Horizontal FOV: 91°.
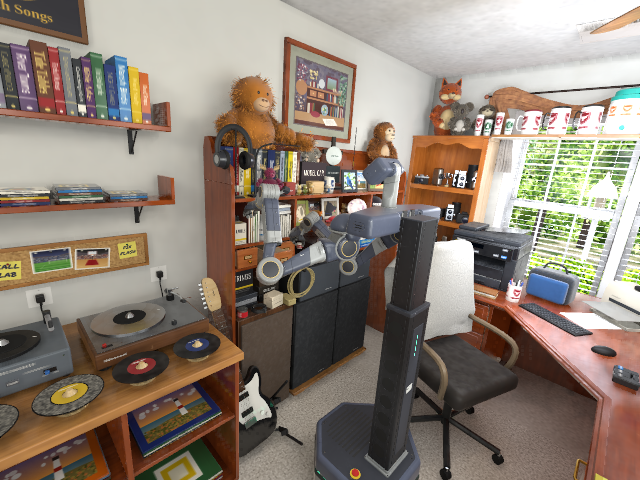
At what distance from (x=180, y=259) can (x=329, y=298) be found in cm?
100.8

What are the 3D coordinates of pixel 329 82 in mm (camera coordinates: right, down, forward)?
(65, -1083, 2146)

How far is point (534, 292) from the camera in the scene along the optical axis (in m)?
2.115

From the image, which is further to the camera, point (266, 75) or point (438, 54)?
point (438, 54)

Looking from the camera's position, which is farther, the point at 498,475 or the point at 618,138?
the point at 618,138

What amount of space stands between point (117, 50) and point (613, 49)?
9.946 feet

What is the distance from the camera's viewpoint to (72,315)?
140.8cm

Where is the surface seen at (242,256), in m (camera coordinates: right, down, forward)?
(-0.400, 0.085, 1.608)

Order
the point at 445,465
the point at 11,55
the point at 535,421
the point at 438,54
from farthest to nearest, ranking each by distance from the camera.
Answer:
1. the point at 438,54
2. the point at 535,421
3. the point at 445,465
4. the point at 11,55

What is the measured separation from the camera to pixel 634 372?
134.3 cm

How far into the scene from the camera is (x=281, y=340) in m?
1.939

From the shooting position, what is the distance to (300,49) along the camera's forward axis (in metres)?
1.921

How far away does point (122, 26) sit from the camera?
4.273 feet

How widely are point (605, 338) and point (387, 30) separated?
7.361ft

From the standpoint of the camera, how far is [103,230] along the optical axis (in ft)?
4.654

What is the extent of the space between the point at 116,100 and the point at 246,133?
532mm

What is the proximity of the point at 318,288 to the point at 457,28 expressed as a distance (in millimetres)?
1890

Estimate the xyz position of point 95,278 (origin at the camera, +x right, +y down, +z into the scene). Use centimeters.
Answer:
(-103.5, 17.8, 143.9)

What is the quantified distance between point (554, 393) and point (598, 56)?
251.4 cm

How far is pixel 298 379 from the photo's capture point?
214.8 centimetres

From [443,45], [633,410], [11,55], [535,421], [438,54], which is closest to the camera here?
[11,55]

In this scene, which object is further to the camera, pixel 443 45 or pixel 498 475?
pixel 443 45

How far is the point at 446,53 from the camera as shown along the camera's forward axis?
243.7 cm
